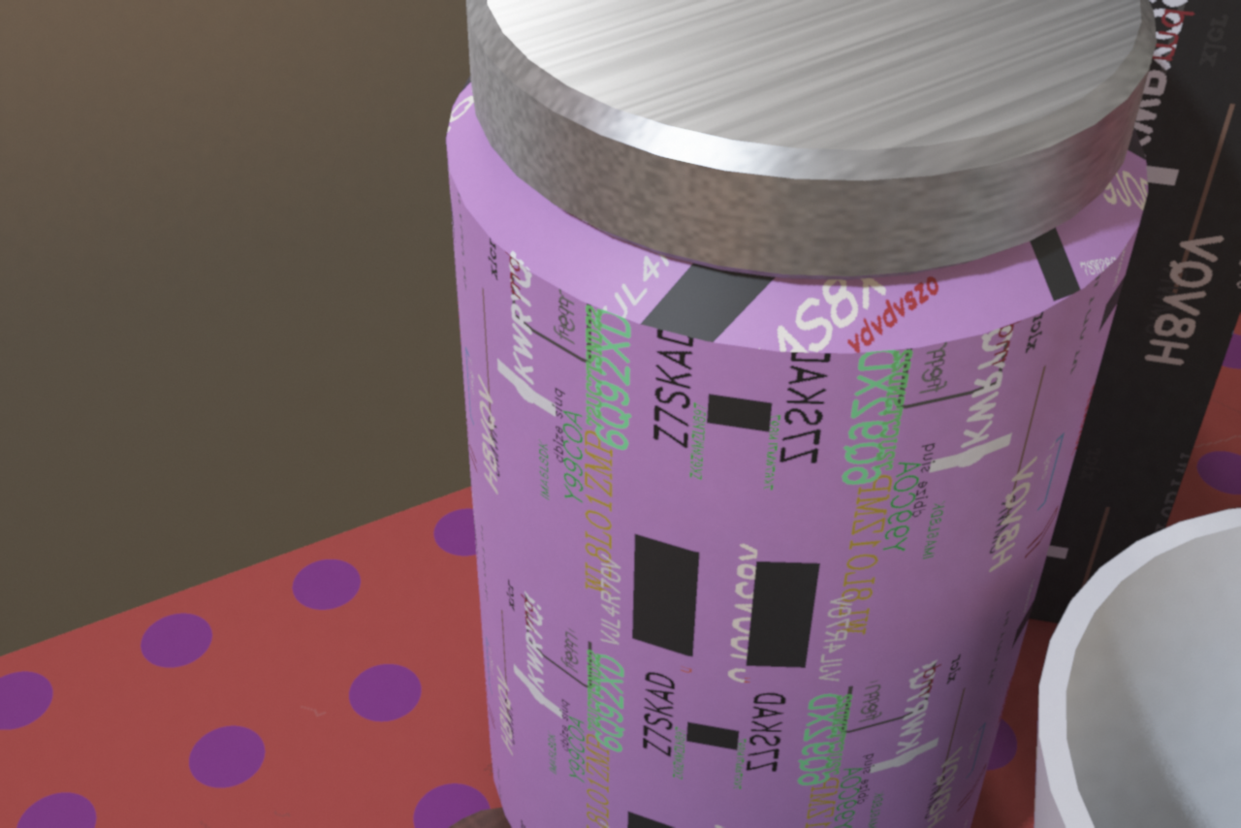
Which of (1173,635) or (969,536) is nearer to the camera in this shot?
(969,536)

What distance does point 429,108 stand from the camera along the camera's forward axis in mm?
635

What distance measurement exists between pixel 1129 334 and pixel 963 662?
0.072 metres

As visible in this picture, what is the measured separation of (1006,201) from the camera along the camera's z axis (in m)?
0.152

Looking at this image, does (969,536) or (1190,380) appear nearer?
(969,536)

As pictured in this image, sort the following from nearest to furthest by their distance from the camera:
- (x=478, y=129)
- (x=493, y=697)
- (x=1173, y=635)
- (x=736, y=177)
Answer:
(x=736, y=177) < (x=478, y=129) < (x=1173, y=635) < (x=493, y=697)

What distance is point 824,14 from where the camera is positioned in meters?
0.165

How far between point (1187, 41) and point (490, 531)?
0.113 metres

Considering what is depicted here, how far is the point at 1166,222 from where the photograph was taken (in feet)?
0.756

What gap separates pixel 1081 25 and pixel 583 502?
0.243ft

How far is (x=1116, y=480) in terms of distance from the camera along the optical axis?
0.264 metres

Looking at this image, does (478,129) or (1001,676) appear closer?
(478,129)

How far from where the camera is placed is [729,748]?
199 mm

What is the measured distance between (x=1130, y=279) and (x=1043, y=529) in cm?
6.0

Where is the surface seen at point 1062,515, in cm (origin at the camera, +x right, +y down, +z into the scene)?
(7.6, 1.7, 27.2)

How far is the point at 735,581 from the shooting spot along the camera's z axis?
0.179 metres

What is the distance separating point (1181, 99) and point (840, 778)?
10.3 cm

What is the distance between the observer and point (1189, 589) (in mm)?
205

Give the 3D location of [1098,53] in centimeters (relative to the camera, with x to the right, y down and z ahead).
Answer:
(4.8, -3.6, 16.0)

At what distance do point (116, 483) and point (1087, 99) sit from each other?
583mm

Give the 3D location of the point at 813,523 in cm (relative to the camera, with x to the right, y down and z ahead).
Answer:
(2.1, 1.2, 17.2)

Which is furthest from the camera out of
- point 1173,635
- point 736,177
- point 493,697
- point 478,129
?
point 493,697

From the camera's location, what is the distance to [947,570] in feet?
0.600
